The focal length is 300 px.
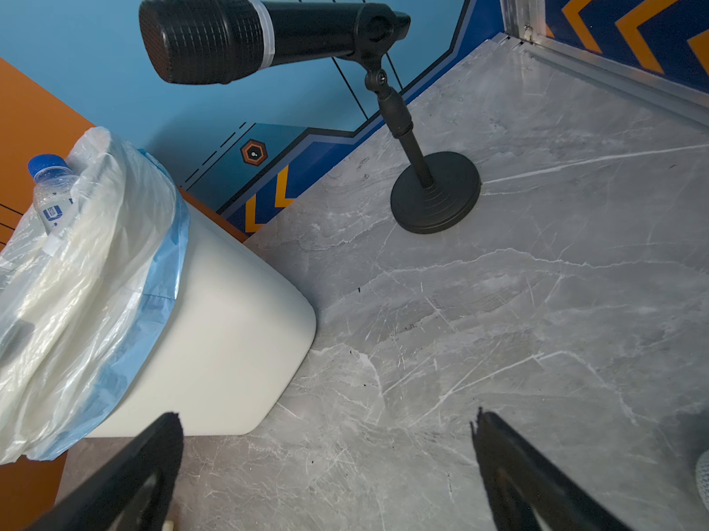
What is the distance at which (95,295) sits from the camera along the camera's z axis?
17.9 centimetres

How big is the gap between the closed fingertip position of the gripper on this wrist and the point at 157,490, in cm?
4.9

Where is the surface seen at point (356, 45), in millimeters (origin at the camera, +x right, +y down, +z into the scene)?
(0, -167, 238)

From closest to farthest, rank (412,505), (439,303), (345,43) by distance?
1. (345,43)
2. (412,505)
3. (439,303)

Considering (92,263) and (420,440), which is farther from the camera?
(420,440)

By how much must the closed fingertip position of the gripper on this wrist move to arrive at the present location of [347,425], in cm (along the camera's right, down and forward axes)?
(0.0, 11.8, 24.2)

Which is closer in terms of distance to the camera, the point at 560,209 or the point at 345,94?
the point at 560,209

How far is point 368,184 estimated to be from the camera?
48.1 centimetres

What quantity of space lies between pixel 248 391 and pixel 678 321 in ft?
1.274

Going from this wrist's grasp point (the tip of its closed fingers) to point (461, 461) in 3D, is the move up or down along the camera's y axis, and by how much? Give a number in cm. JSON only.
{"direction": "down", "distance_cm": 11.4}

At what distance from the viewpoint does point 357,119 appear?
0.524 metres

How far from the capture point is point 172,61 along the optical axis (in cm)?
14.9

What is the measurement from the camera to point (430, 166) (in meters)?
0.409

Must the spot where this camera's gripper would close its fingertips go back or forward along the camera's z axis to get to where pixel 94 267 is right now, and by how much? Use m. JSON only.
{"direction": "forward", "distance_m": 0.076}

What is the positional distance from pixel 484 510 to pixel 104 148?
0.387 meters

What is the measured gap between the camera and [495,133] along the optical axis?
40.2 cm

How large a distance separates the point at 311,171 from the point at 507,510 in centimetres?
54.1

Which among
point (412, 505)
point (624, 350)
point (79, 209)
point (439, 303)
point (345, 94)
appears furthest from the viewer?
point (345, 94)

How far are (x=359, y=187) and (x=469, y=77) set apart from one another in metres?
0.226

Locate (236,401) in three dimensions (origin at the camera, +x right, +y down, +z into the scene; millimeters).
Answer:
(-135, 144, 330)

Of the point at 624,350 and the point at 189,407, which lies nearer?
the point at 624,350

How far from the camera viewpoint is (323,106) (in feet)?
1.604

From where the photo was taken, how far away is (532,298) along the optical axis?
0.303 m

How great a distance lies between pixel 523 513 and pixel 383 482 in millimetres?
255

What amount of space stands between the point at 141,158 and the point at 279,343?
0.733 ft

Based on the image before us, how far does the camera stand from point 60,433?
19.8 centimetres

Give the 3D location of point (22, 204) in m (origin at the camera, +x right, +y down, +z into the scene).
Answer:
(-0.525, -0.091, 0.419)
